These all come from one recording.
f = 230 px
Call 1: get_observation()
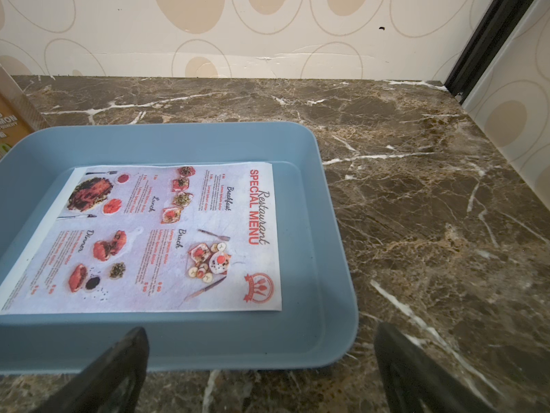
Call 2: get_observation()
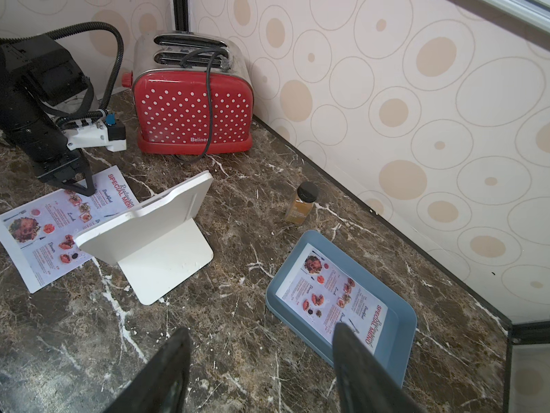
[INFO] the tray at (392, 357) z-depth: 17.8 in
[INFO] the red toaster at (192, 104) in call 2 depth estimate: 18.2 in
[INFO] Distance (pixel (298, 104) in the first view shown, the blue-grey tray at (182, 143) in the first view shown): 6.8 in
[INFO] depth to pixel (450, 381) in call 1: 2.7 in
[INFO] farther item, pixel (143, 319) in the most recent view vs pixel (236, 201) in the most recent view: pixel (236, 201) in the most recent view
